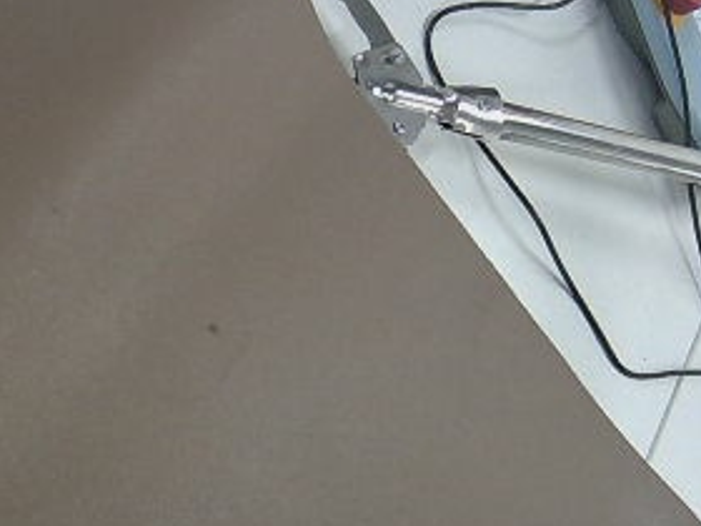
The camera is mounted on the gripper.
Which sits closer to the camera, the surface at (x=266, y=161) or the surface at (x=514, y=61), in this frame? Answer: The surface at (x=266, y=161).
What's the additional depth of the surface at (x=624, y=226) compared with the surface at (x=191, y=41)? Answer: The gap is 0.34 metres.
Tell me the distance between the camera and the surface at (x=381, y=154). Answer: The surface at (x=381, y=154) sits about 0.42 metres away.
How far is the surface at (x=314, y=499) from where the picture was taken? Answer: Around 0.35 metres.
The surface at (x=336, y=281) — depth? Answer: 0.38 metres or so.
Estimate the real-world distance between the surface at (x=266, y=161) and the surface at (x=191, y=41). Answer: The distance is about 0.04 metres.
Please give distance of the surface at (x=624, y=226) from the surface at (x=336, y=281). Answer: The distance is about 0.37 metres.
